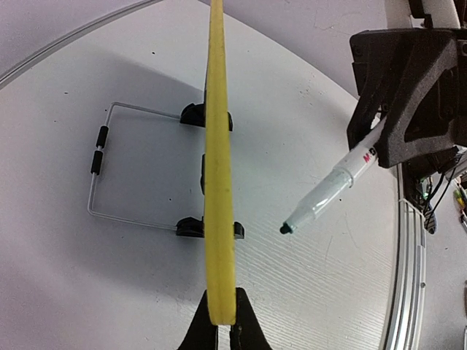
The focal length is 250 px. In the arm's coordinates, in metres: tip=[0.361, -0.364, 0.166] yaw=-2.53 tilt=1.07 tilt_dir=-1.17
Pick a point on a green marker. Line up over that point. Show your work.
Green marker: pixel (333, 191)
Going straight down, the gripper lands at: (172, 306)
Gap right in the picture ≈ 0.020 m
Gap up in the picture ≈ 0.028 m
Picture right, in the arm's axes = (cos(yaw), sin(yaw)) = (cos(-2.53), sin(-2.53)) = (-0.819, -0.574)
Picture up, in the arm's axes = (-sin(yaw), cos(yaw)) = (0.574, -0.819)
Move = gap right * picture right + gap up * picture up = 0.020 * (-0.819, -0.574) + 0.028 * (0.574, -0.819) = (0.000, -0.034) m
New position = tip + move = (0.361, -0.364) + (0.000, -0.034) = (0.361, -0.398) m
Length of the move = sqrt(0.000^2 + (-0.034)^2) = 0.034 m
Lined up already (within 0.02 m)? 0.034 >= 0.02, so no
